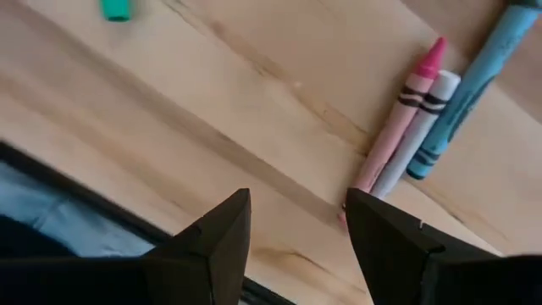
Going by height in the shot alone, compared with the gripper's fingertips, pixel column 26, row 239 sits lower.
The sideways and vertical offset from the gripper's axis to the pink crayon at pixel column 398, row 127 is 4.0 centimetres to the right and 2.5 centimetres up.
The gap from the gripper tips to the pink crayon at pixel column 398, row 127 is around 5.0 centimetres.
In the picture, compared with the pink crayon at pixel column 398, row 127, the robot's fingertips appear lower.
